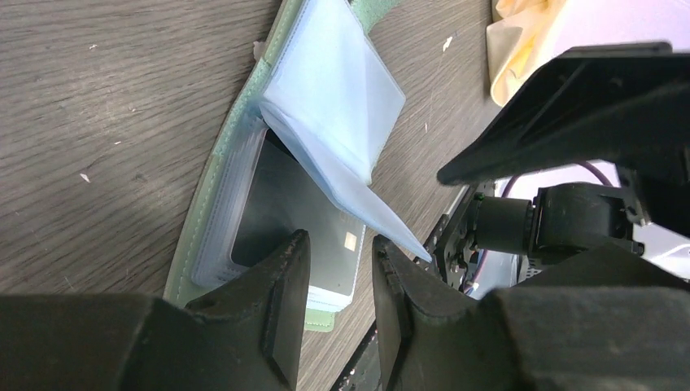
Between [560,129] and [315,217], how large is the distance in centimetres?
10.6

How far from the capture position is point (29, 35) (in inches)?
3.42

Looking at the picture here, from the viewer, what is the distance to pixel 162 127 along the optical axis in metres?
0.116

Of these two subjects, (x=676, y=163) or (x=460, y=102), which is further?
(x=460, y=102)

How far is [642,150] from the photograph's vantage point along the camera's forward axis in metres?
0.117

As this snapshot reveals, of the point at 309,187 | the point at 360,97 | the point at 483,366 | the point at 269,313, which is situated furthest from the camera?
the point at 360,97

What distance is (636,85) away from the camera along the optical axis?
0.423 ft

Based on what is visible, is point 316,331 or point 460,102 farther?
point 460,102

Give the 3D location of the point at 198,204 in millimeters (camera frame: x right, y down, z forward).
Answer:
(-54, 2, 129)

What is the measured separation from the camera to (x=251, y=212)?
13.2cm

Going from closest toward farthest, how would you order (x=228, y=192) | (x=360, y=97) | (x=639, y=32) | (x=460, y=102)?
1. (x=228, y=192)
2. (x=360, y=97)
3. (x=460, y=102)
4. (x=639, y=32)

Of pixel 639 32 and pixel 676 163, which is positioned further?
pixel 639 32

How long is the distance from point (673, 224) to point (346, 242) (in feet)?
0.556

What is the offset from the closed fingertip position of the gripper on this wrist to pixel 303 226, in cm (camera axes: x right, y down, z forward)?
(-1.6, -0.5, 0.5)

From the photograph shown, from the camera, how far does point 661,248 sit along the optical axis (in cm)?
30.8

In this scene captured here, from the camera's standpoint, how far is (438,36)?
30.5cm

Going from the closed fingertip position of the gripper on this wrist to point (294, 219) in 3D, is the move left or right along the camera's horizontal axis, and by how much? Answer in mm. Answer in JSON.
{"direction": "left", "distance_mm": 19}

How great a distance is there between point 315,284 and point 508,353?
0.135 meters

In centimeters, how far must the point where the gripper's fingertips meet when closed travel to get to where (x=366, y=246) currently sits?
8.7

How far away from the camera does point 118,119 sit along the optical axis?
0.105 meters

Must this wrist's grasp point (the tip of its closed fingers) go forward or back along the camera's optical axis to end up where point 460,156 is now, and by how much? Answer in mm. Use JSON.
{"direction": "forward", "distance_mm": 23}

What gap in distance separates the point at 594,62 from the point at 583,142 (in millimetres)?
40

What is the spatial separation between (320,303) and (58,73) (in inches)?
5.16

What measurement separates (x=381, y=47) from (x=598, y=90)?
12.7 cm

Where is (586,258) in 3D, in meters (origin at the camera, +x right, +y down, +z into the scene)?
(0.141, 0.035, 0.203)

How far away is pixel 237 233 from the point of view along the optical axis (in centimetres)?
12.8

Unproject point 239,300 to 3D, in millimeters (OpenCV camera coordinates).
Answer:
(-23, 22, 76)
